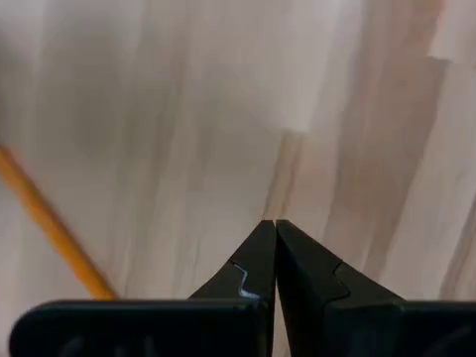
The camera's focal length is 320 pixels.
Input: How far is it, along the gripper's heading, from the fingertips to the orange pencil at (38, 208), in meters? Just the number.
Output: 0.037
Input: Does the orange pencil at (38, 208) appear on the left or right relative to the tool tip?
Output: left
